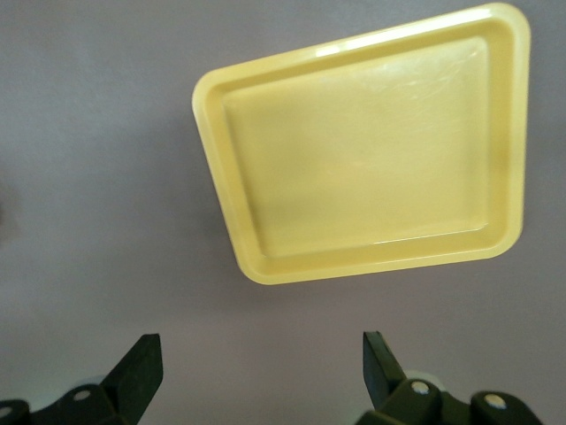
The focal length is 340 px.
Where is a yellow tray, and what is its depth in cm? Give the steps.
Pixel: (366, 154)
Opposite edges: (218, 195), (524, 122)
Apparent span = sqrt((524 - 218)**2 + (195 - 122)**2) = 315 px
True span ~ 32.9 cm
Depth = focal length * true span / apparent span = 340 * 32.9 / 315 = 35.5 cm
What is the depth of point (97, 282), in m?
0.510
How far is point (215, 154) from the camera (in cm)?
38.5
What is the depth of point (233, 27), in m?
0.356
